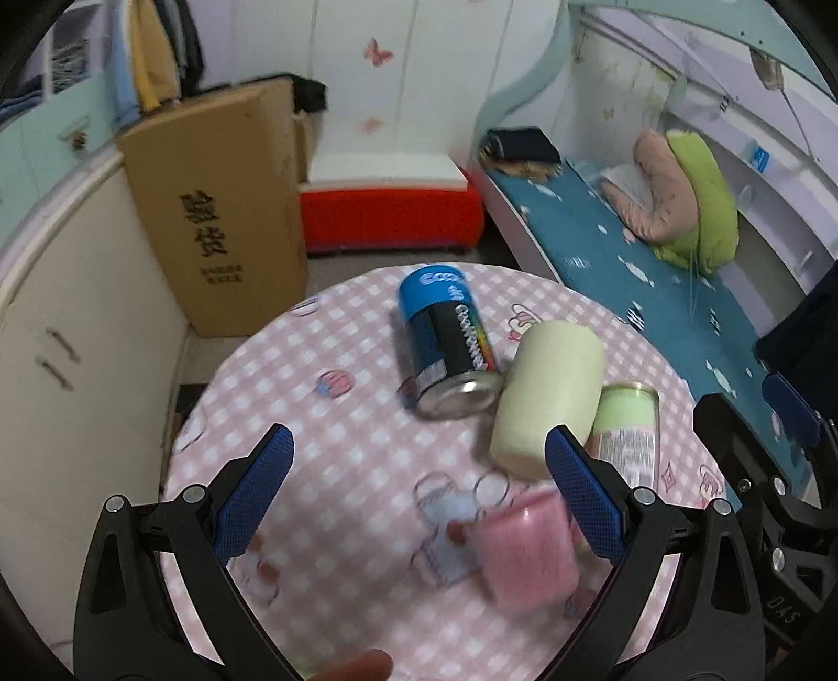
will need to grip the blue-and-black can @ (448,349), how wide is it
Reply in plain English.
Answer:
It's about 5.6 centimetres across.
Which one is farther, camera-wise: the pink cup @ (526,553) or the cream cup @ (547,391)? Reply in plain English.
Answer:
Farther: the cream cup
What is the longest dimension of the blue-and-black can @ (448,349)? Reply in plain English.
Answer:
I'd put the blue-and-black can @ (448,349) at 12.3 centimetres.
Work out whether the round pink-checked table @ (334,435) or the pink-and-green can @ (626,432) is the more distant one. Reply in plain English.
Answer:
The round pink-checked table is further away.
